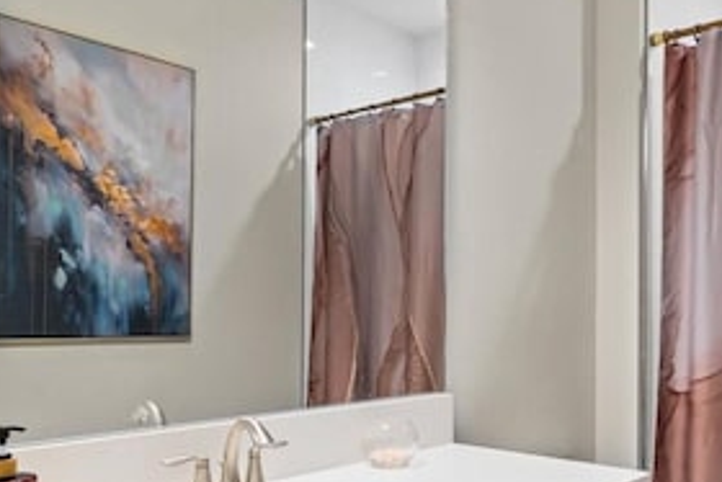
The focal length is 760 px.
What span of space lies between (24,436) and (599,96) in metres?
1.77

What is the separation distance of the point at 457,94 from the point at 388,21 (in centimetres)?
24

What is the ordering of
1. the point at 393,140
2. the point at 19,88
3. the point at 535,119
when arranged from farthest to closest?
the point at 535,119, the point at 393,140, the point at 19,88

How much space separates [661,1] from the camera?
2.24m

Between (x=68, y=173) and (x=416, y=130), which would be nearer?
(x=68, y=173)

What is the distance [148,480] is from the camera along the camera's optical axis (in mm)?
1250

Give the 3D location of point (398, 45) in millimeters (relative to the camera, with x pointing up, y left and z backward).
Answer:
(434, -93, -1758)

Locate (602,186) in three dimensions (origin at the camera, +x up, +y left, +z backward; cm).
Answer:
(16, -72, -222)

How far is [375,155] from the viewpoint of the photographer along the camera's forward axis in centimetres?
168

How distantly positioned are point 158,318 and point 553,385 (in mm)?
1126

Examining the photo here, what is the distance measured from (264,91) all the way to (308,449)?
0.69 metres

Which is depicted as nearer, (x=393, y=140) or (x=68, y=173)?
(x=68, y=173)

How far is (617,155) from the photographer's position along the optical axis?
2.20 meters

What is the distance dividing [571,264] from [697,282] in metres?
0.36

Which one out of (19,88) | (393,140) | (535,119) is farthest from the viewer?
(535,119)

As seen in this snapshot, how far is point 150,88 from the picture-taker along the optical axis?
1.33m

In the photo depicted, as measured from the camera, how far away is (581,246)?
7.08ft

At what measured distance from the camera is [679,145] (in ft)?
6.92

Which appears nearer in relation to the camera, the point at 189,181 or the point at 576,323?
the point at 189,181

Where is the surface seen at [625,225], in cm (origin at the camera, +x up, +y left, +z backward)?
(5, -77, -215)

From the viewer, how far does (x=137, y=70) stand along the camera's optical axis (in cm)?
132

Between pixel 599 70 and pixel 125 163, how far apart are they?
1502 millimetres

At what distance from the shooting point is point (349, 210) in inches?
63.8
